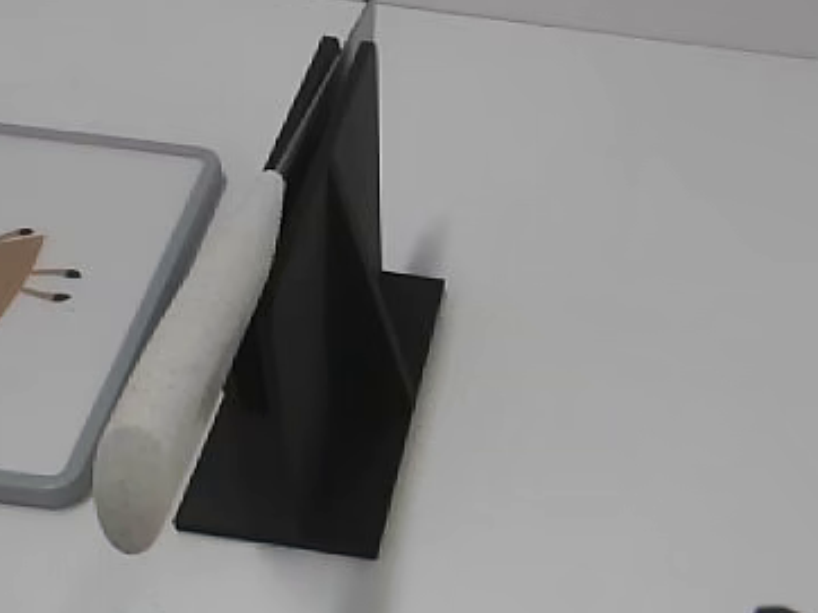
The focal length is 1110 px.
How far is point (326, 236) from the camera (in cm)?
38.3
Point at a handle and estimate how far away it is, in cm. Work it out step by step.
Position in the image: (159, 426)
Edge pixels: (150, 341), (225, 373)
Span in pixels = sqrt((225 - 150)^2 + (373 - 341)^2) = 82 px
Actual span: about 2.0 cm
Depth = focal length * actual span / span in pixels = 1110 * 2.0 / 82 = 27.1 cm
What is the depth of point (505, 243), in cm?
53.9
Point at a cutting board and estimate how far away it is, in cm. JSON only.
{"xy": [32, 249], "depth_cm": 50.8}
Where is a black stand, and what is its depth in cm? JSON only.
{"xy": [299, 464], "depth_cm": 40.2}
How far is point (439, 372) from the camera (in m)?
0.483
